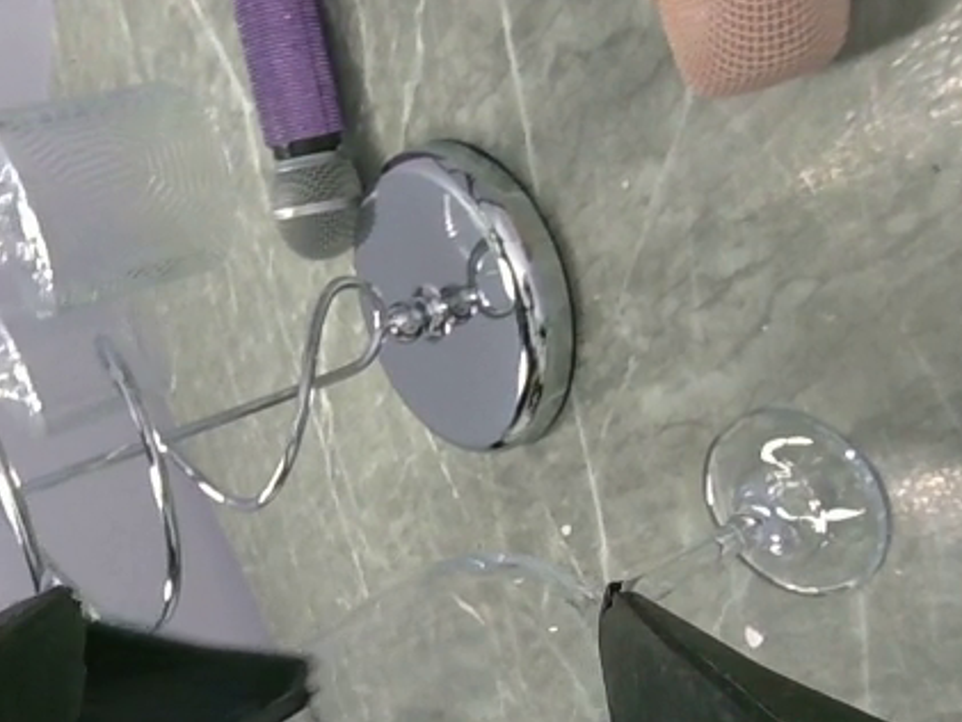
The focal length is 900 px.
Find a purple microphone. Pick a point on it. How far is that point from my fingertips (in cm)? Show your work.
Where the fingertips would meet: pixel (341, 604), depth ≈ 14.9 cm
Purple microphone: pixel (277, 17), depth ≈ 42.3 cm
Forward = object depth - fingertip depth = 42.3 - 14.9 = 27.4 cm
Right of the fingertips ≈ -4.0 cm
Down from the fingertips ≈ -24.4 cm
Straight-line distance = √(forward² + right² + down²) = √(27.4² + (-4.0)² + (-24.4)²) = 36.9 cm
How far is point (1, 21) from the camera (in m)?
0.790
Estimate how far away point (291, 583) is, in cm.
84.4
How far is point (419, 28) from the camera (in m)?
0.387
